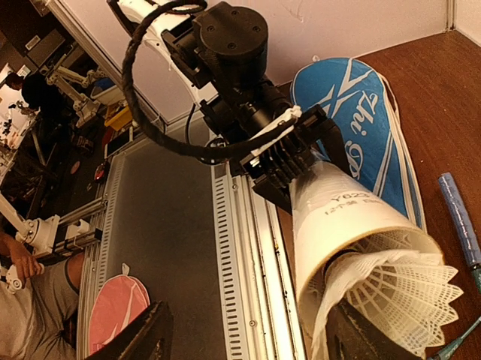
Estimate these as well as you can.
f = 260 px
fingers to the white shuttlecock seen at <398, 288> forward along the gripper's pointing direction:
0.8 cm
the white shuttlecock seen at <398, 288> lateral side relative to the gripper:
right
